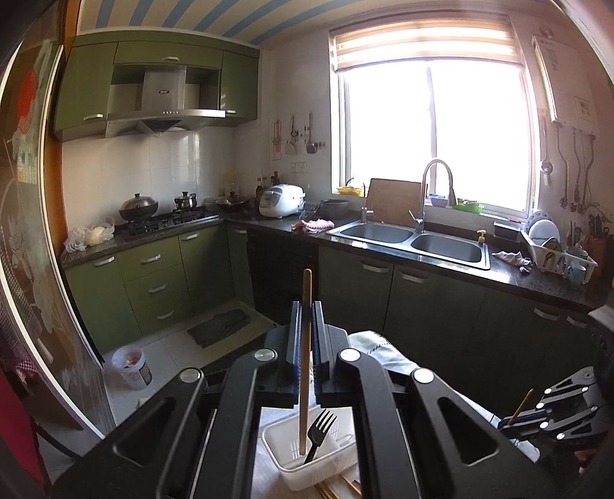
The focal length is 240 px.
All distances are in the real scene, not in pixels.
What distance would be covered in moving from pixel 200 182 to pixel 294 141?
0.949m

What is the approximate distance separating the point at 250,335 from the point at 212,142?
1.780 metres

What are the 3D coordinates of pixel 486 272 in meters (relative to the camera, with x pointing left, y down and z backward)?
(-0.681, 0.078, -0.693)

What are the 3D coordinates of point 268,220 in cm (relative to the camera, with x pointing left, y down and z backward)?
(24.0, -20.3, -152.4)

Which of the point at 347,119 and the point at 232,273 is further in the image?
the point at 232,273

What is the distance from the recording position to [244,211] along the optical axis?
1.793 meters

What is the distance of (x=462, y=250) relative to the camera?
100.1cm

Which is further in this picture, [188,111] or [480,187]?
[188,111]

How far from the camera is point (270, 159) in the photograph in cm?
198.0

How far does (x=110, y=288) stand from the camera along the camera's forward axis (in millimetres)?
1106

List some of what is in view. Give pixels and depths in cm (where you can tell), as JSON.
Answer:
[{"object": "white holder", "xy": [297, 478]}, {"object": "black fork", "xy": [319, 434], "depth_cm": 21.3}]

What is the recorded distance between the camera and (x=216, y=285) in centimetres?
176.5

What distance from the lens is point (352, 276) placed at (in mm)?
1065

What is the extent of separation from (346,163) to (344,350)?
175.9cm

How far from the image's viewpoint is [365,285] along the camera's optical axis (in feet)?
3.390

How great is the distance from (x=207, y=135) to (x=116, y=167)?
921 mm

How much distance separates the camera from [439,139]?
3.851 ft

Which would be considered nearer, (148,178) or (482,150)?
(482,150)
